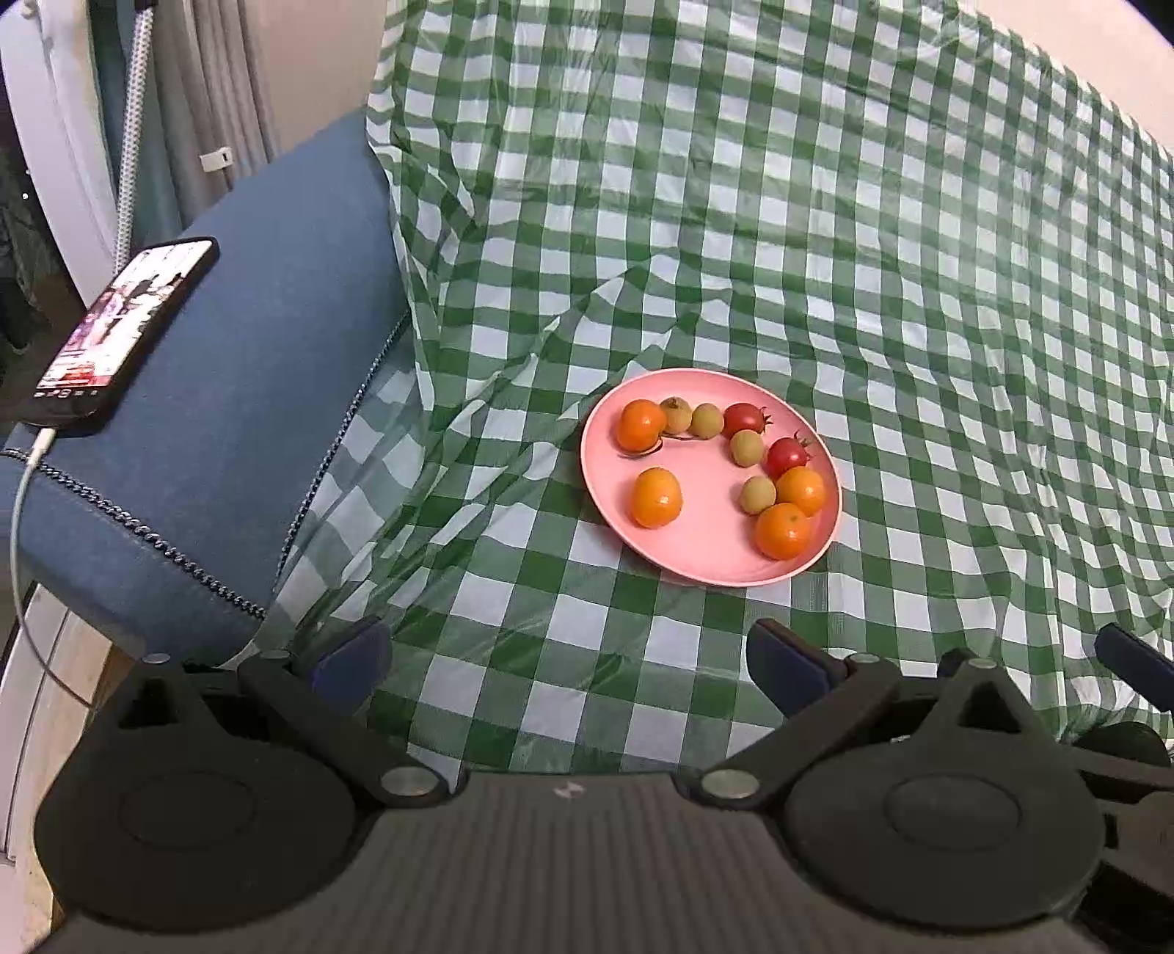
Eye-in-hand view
Operator: In terms of actual size, which is smaller: the orange tomato seen at column 658, row 501 or the pink plate seen at column 706, row 544?
Robot: orange tomato
Operator: In the photo, is the blue cushion seen at column 221, row 432 further right or further left than the pink plate seen at column 706, row 544?
Robot: left
Operator: Which way does the orange tomato seen at column 658, row 501 need to move relative to the camera to reach the blue cushion seen at column 221, row 432, farther or closer?
Robot: closer
Operator: i need to know: does the cloth seen at column 878, row 213 go farther from the camera or closer to the camera when it's moved to the blue cushion seen at column 221, row 432?
Robot: closer
Operator: Where the orange tomato seen at column 658, row 501 is the reference, is the blue cushion seen at column 221, row 432 right or left of it in the photo?
Robot: left
Operator: Look at the blue cushion seen at column 221, row 432: is the cloth seen at column 878, row 213 to its left or its right in the photo?
Robot: right
